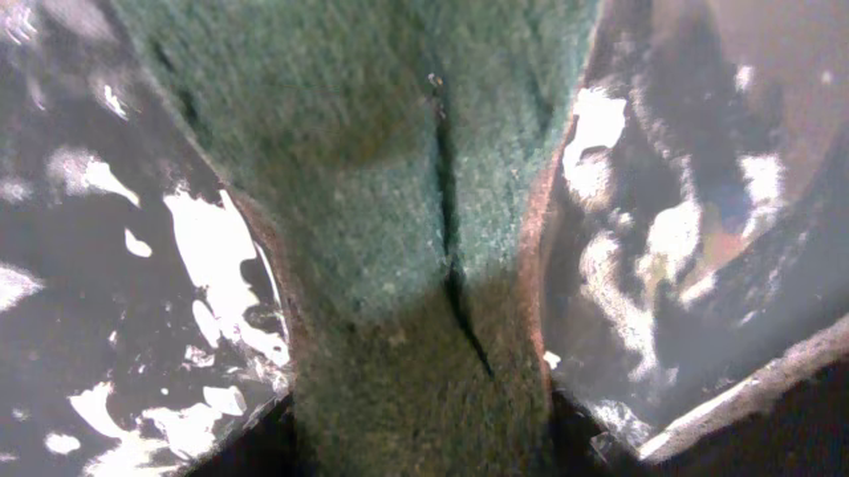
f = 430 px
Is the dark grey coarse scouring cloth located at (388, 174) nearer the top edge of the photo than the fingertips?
Yes.
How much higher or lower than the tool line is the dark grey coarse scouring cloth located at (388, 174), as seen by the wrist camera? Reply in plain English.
Go 2.1 inches up.
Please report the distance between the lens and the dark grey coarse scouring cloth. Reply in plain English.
It's about 2.5 inches away.
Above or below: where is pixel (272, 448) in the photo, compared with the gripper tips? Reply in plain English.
Pixel (272, 448) appears below the gripper tips in the photo.
